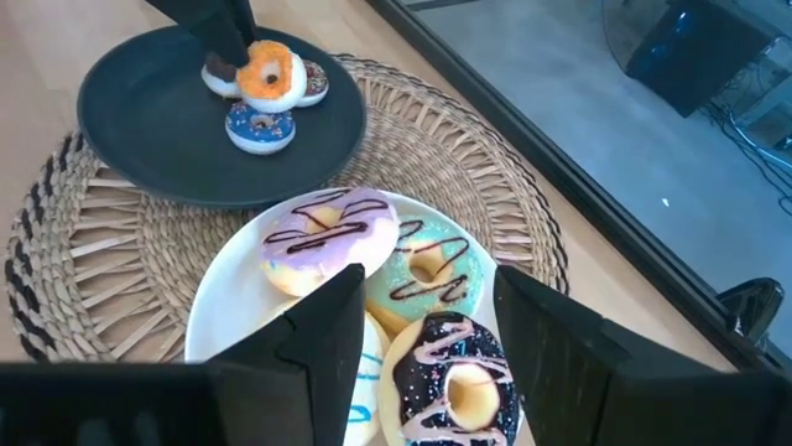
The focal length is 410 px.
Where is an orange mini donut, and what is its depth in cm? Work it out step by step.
Location: (274, 78)
Endpoints: (258, 109), (287, 47)
Apparent size = √((287 − 258)² + (109 − 47)²) = 68 px
Actual size ≈ 5.3 cm
Depth = focal length × actual size ÷ apparent size = 410 × 5.3 ÷ 68 = 32.0 cm
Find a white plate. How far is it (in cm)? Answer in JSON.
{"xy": [238, 297], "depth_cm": 23.0}
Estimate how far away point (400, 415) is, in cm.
18.2
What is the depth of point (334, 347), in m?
0.071
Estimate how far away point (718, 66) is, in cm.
212.5
